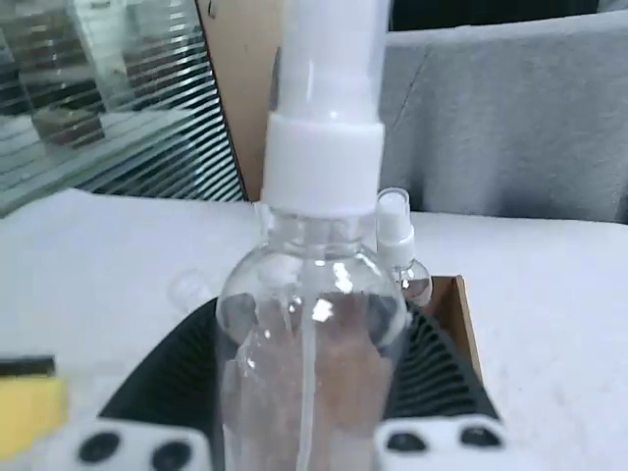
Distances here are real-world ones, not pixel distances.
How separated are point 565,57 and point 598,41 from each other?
2.5 cm

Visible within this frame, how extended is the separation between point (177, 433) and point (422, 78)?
397mm

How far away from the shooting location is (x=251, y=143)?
1.083 meters

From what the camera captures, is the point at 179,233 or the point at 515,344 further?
the point at 179,233

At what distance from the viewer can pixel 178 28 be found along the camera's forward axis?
92.5cm

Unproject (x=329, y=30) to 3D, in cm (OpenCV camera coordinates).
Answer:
(0.1, -3.3, 7.1)

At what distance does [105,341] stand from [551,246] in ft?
1.355

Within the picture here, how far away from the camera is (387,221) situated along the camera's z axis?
228mm

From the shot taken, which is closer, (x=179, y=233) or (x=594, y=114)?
(x=594, y=114)

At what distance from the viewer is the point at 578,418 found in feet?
0.896

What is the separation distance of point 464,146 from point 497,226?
0.093 metres

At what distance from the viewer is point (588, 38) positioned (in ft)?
1.174

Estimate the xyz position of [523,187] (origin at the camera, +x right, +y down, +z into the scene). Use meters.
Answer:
(0.195, -0.047, 0.432)

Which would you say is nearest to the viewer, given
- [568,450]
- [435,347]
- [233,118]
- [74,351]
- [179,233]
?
[435,347]

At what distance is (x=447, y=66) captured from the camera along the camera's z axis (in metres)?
0.395

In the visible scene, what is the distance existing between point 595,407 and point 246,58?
0.986 meters

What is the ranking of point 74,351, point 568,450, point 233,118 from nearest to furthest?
point 568,450 → point 74,351 → point 233,118

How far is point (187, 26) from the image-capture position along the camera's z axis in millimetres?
946

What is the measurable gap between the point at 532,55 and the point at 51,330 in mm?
488

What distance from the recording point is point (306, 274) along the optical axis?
0.091 m

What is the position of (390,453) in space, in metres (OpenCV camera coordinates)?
(0.011, 0.036, 0.073)

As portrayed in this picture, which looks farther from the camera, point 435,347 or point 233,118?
point 233,118

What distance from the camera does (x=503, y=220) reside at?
1.525 ft
